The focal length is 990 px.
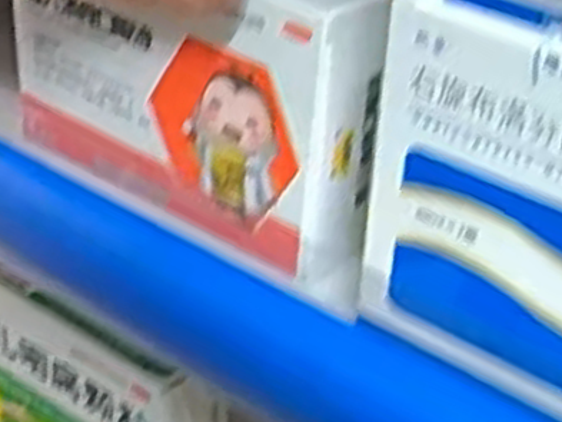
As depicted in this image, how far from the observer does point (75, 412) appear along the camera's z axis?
40.5 centimetres

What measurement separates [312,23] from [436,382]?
0.315ft

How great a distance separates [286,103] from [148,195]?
0.07 m

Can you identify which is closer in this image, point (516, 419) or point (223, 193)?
point (516, 419)

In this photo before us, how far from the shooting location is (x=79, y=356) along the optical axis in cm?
39.0

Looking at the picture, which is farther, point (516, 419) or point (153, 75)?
point (153, 75)

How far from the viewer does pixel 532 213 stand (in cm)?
21.5

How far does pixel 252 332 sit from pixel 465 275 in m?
0.07

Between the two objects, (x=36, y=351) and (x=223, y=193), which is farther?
(x=36, y=351)

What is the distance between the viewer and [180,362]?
0.999 feet

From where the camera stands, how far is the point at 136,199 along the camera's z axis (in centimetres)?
31.5

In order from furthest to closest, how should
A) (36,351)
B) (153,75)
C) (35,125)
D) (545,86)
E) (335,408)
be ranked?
(36,351)
(35,125)
(153,75)
(335,408)
(545,86)

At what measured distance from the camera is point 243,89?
27.0 cm

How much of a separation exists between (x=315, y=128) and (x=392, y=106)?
1.36 inches

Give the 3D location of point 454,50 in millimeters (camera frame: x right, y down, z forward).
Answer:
(37, -34, 210)

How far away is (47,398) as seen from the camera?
0.41m

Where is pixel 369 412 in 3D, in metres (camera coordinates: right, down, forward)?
(0.023, 0.053, 0.259)

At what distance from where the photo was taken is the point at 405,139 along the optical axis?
22.9 centimetres

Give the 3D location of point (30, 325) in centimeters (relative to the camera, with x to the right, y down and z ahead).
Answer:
(-10.0, 4.6, 40.8)

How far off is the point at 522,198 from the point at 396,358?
63 millimetres

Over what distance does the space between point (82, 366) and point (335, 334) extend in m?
0.16

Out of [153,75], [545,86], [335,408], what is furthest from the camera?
[153,75]

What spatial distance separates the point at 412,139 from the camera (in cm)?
22.7
